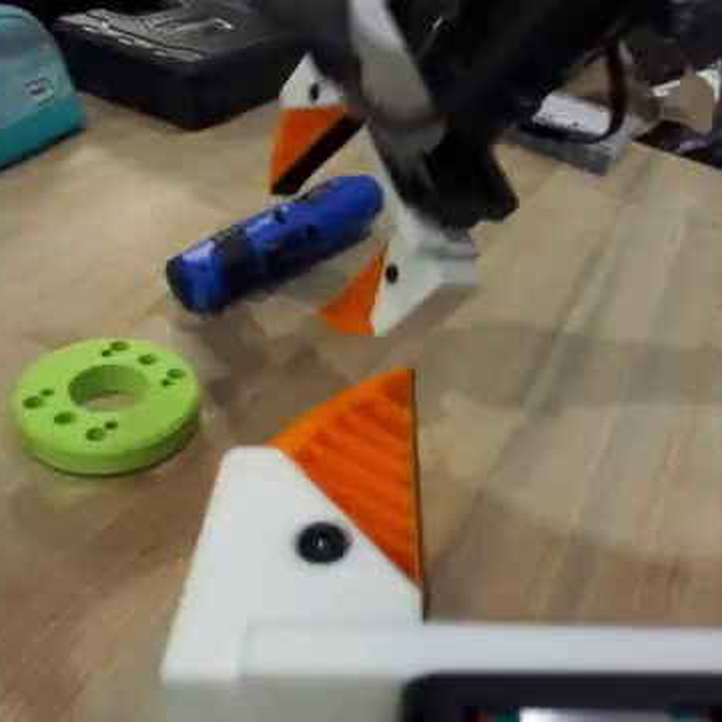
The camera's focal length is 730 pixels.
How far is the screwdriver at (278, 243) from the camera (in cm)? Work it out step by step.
Actual span ≈ 4.5 cm
Edges: (263, 212), (293, 273)
Apparent span = √((293 - 263)² + (273 - 212)²) = 68 px
Depth = focal length × actual span / apparent span = 730 × 4.5 / 68 = 48.3 cm
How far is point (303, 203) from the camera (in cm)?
51.1
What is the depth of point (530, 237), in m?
0.64
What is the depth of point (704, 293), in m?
0.62
